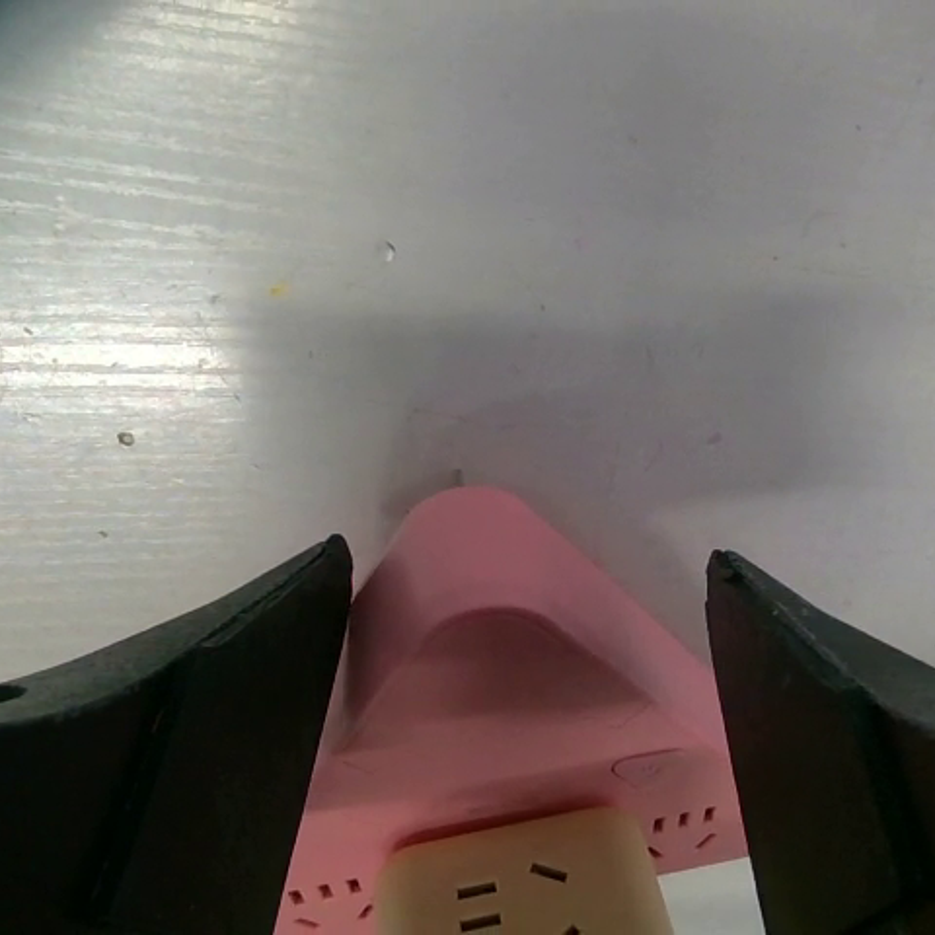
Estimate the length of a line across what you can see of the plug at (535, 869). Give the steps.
True span ≈ 5.6 cm
Endpoints: (380, 869), (653, 869)
Apparent span = 653 - 380 = 273 px
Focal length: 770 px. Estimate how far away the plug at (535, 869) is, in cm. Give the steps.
Distance = focal length × true span / apparent span = 770 × 5.6 / 273 = 15.8 cm
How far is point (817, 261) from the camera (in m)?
0.159
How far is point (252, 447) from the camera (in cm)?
15.5
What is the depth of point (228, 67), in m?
0.124
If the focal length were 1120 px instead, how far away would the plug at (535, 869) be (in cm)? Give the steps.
Distance = focal length × true span / apparent span = 1120 × 5.6 / 273 = 23.0 cm
